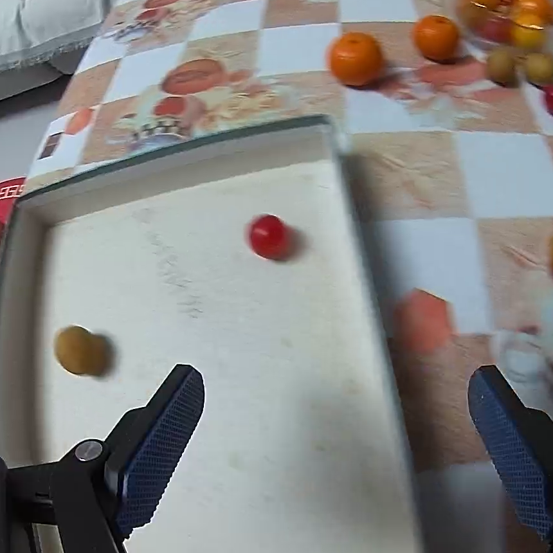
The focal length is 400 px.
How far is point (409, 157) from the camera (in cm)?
22.7
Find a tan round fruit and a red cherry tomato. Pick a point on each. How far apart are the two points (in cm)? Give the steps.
Tan round fruit: at (79, 351), depth ≈ 16.5 cm
Red cherry tomato: at (269, 236), depth ≈ 19.0 cm
Gap in the image plane ≈ 11.1 cm
Depth gap = 19.0 - 16.5 = 2.5 cm
Distance = √(gap in the image plane² + depth gap²) = √(11.1² + 2.5²) = 11.4 cm
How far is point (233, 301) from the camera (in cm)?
19.3
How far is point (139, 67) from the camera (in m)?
0.282
